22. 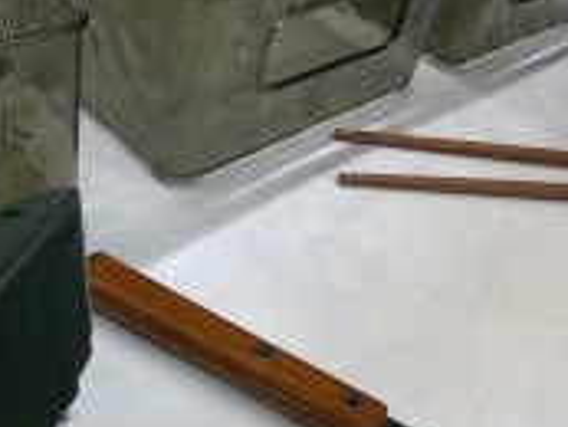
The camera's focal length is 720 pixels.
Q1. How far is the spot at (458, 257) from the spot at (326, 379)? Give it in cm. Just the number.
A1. 8.8

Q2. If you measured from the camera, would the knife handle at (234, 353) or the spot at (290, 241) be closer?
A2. knife handle at (234, 353)

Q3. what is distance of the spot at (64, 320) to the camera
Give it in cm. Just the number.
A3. 9.1

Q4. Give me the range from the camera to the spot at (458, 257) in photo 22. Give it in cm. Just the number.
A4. 26.0

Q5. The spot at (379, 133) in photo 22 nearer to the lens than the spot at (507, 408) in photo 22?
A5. no

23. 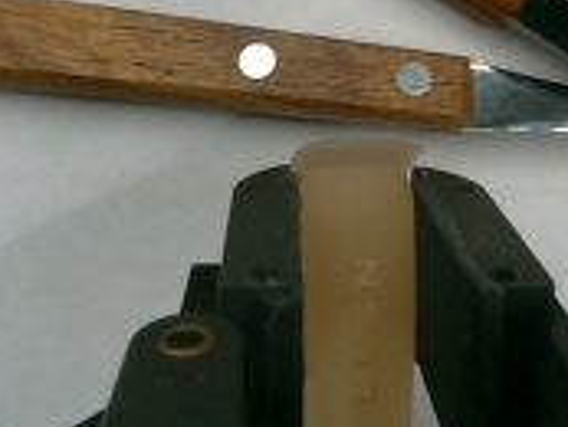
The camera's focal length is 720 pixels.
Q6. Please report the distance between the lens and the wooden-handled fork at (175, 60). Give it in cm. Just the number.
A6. 11.9

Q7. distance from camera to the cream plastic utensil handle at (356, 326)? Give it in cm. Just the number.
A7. 9.2

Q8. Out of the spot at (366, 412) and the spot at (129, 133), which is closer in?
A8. spot at (366, 412)

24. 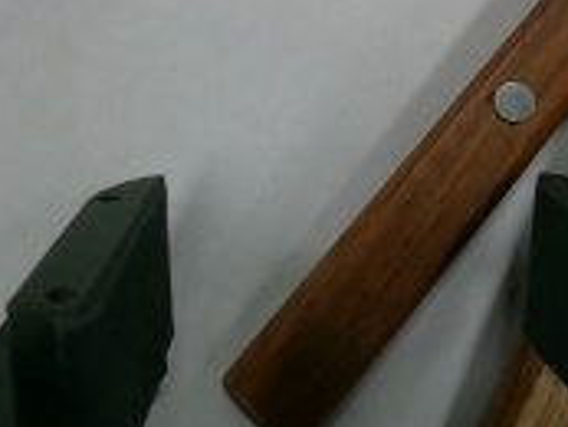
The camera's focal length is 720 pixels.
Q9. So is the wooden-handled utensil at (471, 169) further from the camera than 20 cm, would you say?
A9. no

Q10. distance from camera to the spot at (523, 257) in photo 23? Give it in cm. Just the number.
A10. 7.8

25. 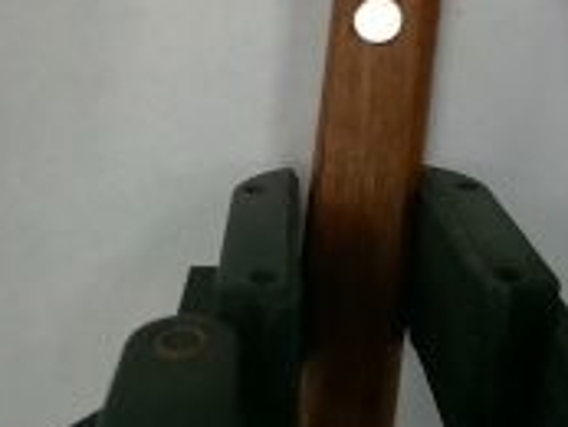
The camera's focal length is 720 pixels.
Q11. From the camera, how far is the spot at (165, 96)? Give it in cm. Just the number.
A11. 10.8

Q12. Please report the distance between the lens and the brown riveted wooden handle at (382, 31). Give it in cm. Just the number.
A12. 8.7

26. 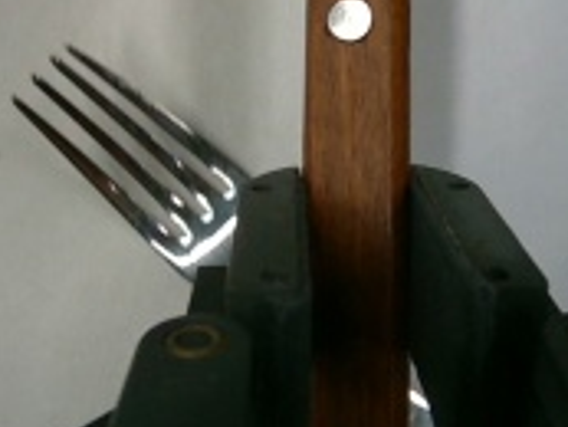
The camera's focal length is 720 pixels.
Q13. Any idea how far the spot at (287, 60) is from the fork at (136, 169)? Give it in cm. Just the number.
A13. 3.9

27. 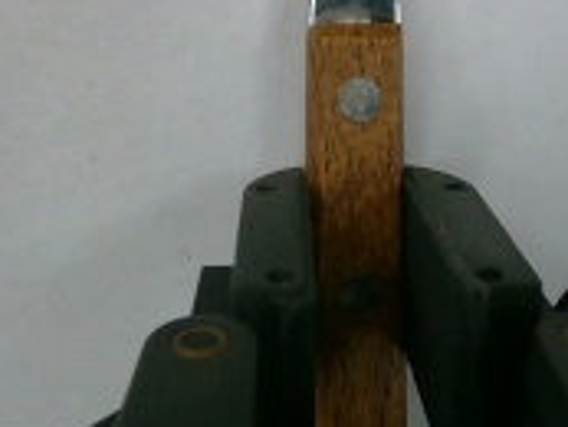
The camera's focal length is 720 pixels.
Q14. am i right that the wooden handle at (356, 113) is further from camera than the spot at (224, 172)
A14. no

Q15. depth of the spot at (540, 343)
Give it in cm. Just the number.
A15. 6.5

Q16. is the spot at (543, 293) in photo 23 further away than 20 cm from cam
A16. no

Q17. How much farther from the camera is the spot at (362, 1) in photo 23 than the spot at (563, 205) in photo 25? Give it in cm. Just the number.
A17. 2.8

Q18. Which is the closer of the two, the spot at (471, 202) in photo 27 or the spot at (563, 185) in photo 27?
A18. spot at (471, 202) in photo 27

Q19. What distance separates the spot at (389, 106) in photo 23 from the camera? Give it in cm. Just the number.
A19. 12.0

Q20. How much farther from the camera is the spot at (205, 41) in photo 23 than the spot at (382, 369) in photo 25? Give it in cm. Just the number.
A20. 3.0

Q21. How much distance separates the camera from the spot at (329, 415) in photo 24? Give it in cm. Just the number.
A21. 11.1

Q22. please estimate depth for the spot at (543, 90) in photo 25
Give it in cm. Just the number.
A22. 10.6

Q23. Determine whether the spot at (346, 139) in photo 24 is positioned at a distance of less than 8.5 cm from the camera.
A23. no

